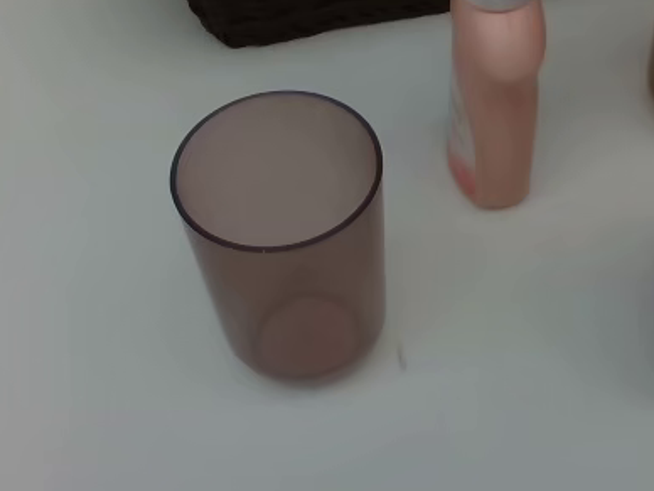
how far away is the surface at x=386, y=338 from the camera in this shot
Roughly 42.1 cm
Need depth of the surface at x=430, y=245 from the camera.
Roughly 44.9 cm
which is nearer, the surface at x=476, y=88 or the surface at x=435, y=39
The surface at x=476, y=88
